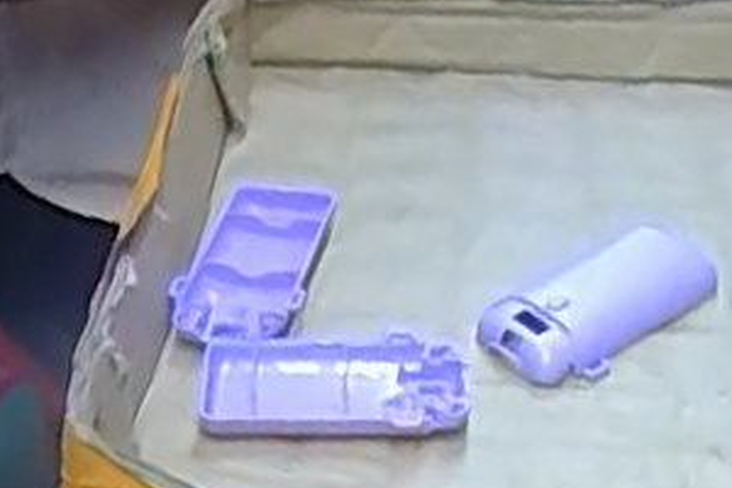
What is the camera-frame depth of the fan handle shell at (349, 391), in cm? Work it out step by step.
Edge pixels: (198, 384), (468, 386)
Actual span across the view ≈ 9.7 cm
Span in pixels = sqrt((468 - 198)^2 + (386 - 384)^2) = 270 px
Focal length ≈ 1380 px
Depth = focal length * actual span / span in pixels = 1380 * 9.7 / 270 = 49.6 cm
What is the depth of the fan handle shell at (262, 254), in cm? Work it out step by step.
Edge pixels: (173, 332), (332, 195)
Actual span across the view ≈ 8.3 cm
Span in pixels = sqrt((332 - 173)^2 + (332 - 195)^2) = 210 px
Depth = focal length * actual span / span in pixels = 1380 * 8.3 / 210 = 54.5 cm
